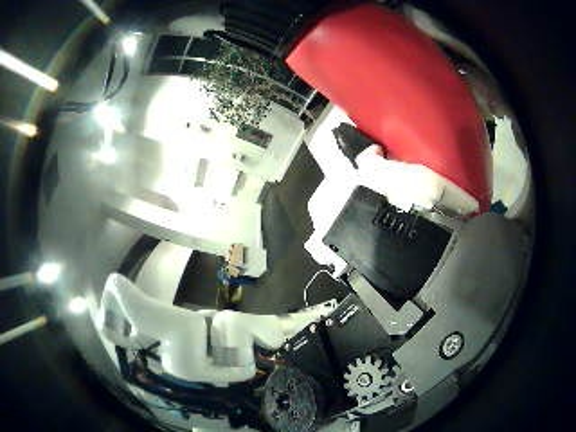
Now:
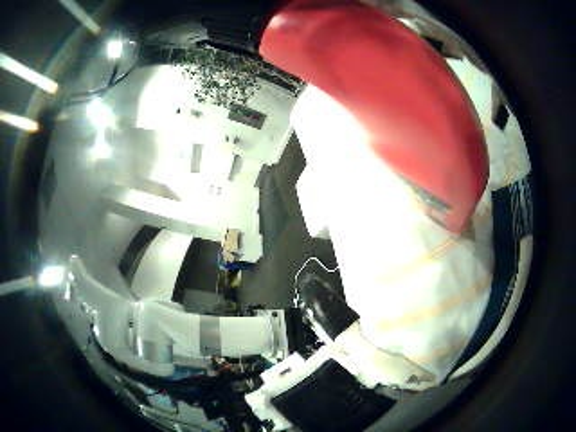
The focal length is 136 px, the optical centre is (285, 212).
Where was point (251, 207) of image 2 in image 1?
[254, 223]
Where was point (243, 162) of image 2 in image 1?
[247, 179]
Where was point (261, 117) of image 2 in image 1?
[268, 137]
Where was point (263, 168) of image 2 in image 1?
[266, 186]
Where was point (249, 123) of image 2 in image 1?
[255, 141]
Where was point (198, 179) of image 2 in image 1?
[201, 193]
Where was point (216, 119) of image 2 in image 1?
[225, 136]
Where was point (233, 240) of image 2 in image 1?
[238, 254]
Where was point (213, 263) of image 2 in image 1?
[213, 278]
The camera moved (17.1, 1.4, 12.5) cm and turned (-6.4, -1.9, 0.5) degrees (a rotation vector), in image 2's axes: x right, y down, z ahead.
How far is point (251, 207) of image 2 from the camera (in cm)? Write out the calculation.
Same point in image 1: (254, 223)
Lens distortion: small
Corrected for the turn = (254, 223) rotated by (6.4, 1.9, -0.5) degrees = (259, 208)
Parallax in x = 259 - 251 = 8 px, too small to triangulate
Estimated depth ≈ 358.4 cm
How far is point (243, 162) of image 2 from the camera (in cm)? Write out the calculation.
Same point in image 1: (247, 179)
Lens distortion: small
Corrected for the turn = (247, 179) rotated by (6.4, 1.9, -0.5) degrees = (250, 163)
Parallax in x = 250 - 243 = 7 px, too small to triangulate
Estimated depth ≈ 356.2 cm
